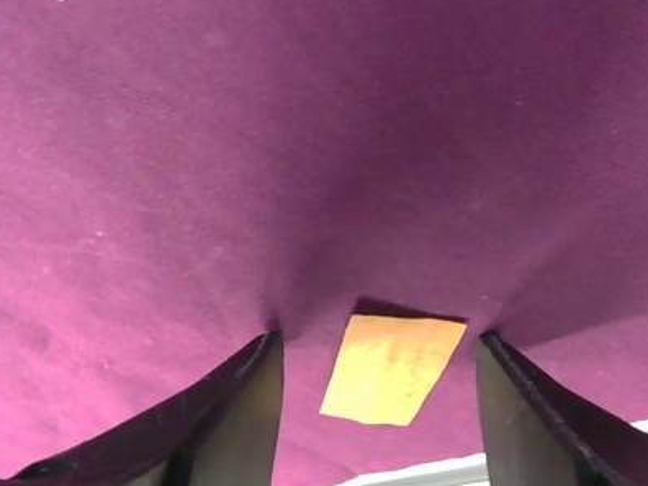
nearer to lens (the surface at (x=635, y=36) / the surface at (x=84, y=421)) - the surface at (x=635, y=36)
closer to viewer the surface at (x=58, y=406) vs the surface at (x=457, y=231) - the surface at (x=457, y=231)
camera range to the surface at (x=303, y=408) - 17.6 cm
